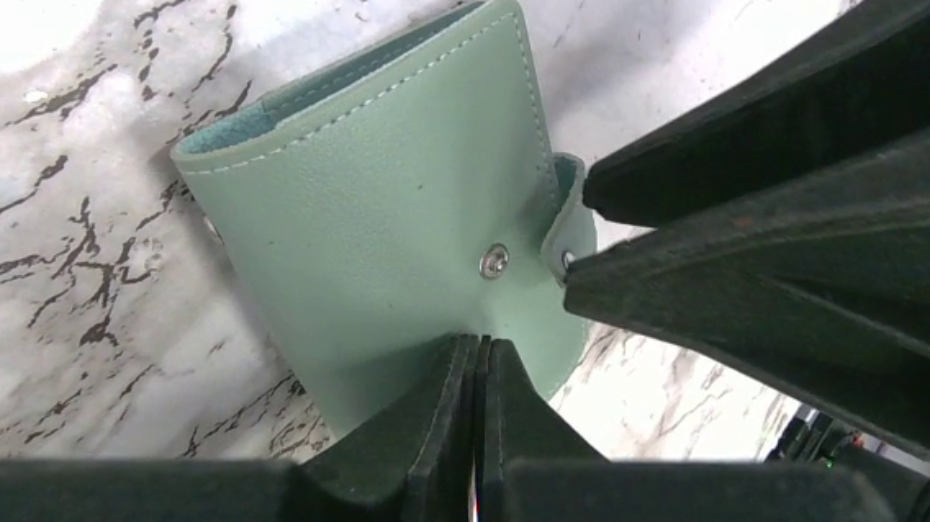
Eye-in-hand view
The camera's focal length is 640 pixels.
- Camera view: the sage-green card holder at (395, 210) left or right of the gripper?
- Left
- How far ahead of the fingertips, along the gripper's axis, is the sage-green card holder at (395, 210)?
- 0.7 cm
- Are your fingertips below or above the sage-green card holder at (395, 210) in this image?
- Below
